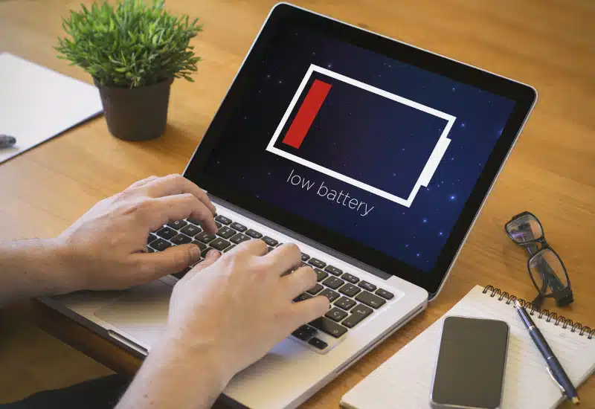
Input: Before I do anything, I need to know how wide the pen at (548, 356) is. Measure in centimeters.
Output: 1.0 cm.
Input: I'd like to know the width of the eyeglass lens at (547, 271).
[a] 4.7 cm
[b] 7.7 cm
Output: [a]
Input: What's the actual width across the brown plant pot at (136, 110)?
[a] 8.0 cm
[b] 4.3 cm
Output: [a]
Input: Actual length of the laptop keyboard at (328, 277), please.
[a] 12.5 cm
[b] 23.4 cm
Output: [b]
